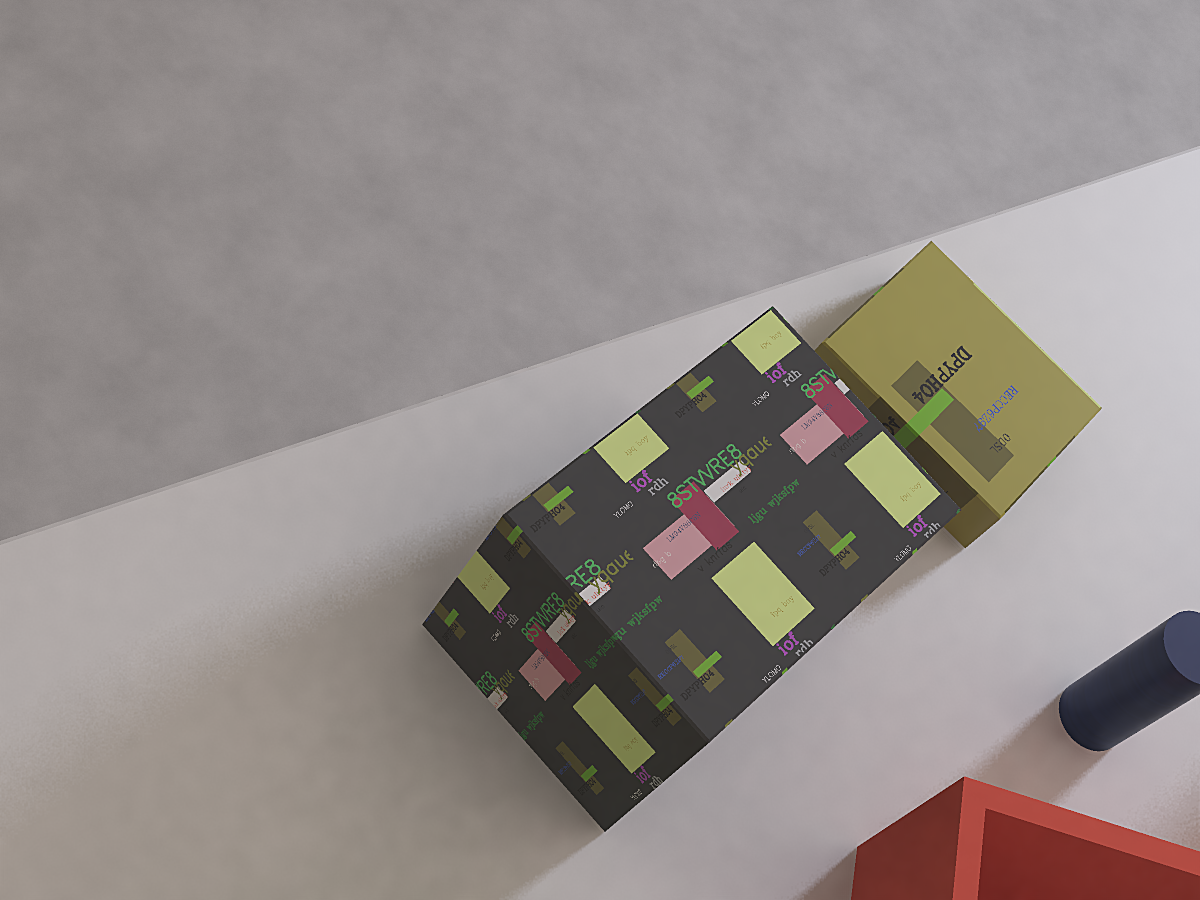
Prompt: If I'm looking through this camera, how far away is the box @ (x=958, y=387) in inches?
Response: 31.9

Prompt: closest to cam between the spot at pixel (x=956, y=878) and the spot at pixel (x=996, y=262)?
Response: spot at pixel (x=956, y=878)

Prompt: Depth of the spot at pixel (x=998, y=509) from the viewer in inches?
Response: 31.1

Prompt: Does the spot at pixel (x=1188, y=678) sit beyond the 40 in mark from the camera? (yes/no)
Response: no

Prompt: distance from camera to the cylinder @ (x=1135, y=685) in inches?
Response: 29.7

